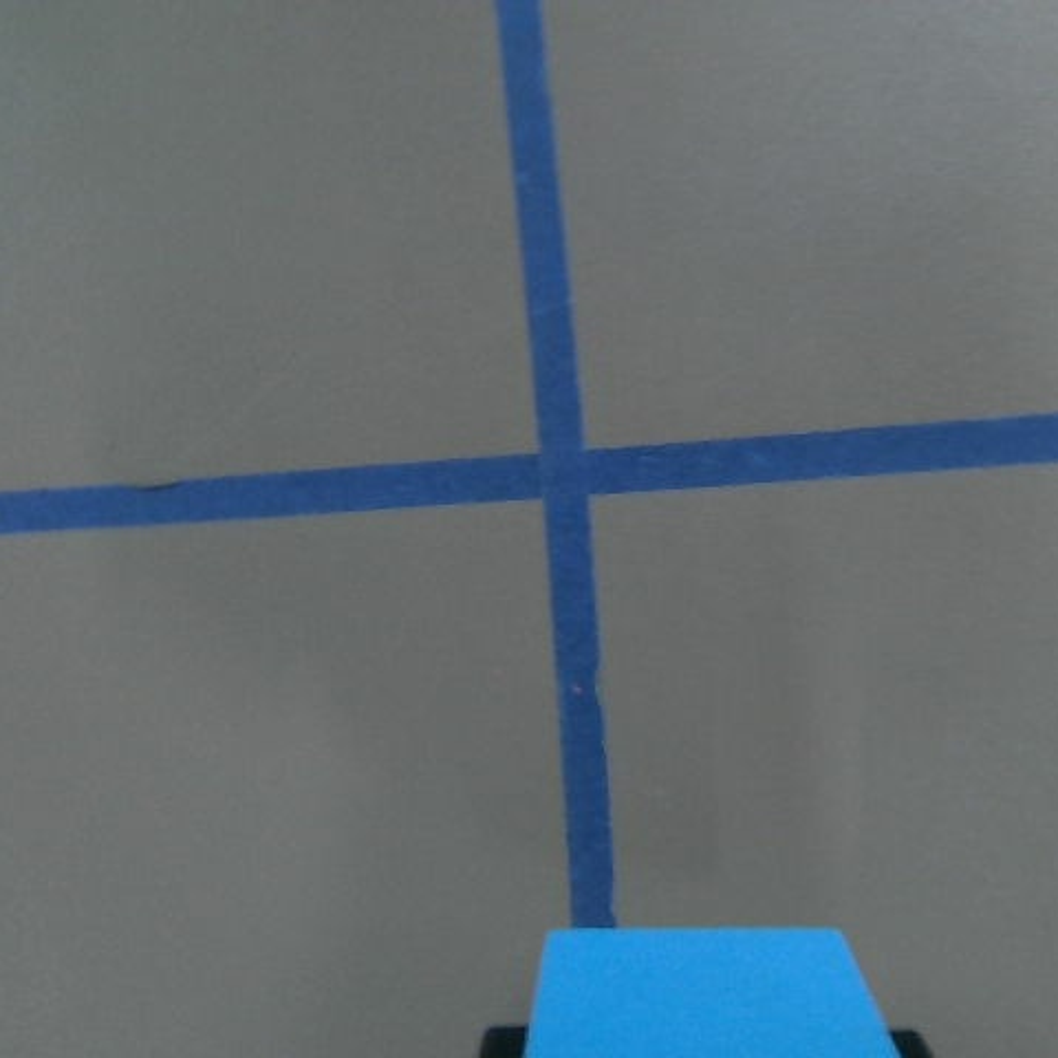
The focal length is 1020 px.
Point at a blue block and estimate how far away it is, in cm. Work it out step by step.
Pixel: (624, 992)
Opposite edges: (538, 992), (869, 992)
Span in the image = 869 − 538 = 331 px
True span ≈ 4.6 cm
Distance = focal length × true span / span in the image = 1020 × 4.6 / 331 = 14.2 cm
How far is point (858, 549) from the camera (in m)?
0.214
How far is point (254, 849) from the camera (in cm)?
23.2
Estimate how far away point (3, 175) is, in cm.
23.9
